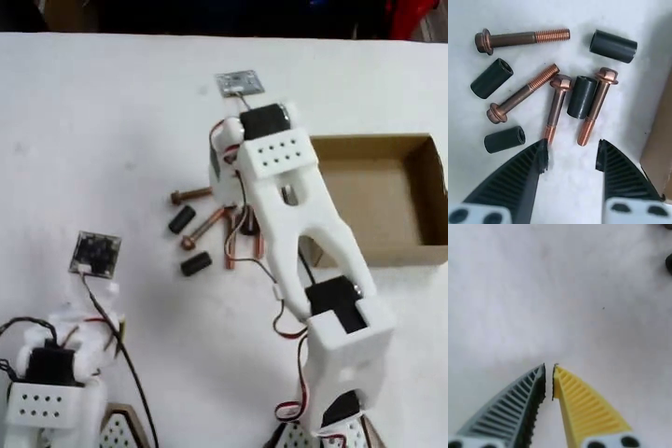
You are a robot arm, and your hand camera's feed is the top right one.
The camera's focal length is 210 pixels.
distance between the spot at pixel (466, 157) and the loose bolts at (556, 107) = 11.4 cm.
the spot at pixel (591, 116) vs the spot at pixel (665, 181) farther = The spot at pixel (591, 116).
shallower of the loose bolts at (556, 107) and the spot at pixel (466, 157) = The loose bolts at (556, 107).
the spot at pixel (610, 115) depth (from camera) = 19.7 cm.
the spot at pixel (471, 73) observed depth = 19.3 cm.
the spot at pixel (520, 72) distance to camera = 18.9 cm.
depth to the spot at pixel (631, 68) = 18.1 cm.
